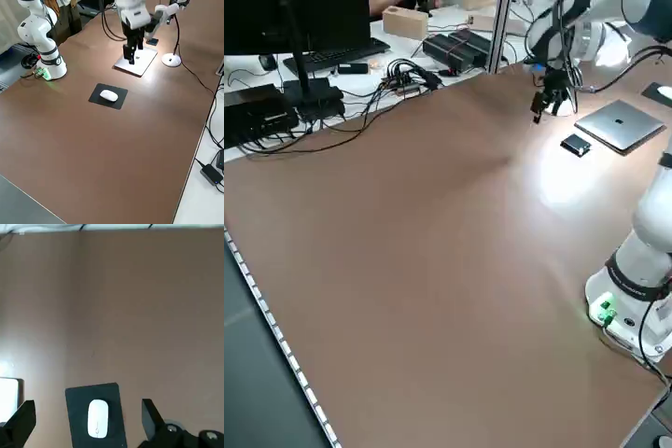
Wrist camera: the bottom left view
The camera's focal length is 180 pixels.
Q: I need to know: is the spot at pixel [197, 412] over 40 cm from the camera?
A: Yes
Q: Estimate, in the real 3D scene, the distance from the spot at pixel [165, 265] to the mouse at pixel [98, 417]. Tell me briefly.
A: approx 48.2 cm
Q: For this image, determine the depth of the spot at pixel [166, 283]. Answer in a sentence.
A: I'd estimate 53.7 cm.
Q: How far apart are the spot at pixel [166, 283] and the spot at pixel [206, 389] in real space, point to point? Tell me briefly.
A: 32.4 cm or so.
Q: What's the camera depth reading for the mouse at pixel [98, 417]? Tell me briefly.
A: Roughly 51.4 cm.
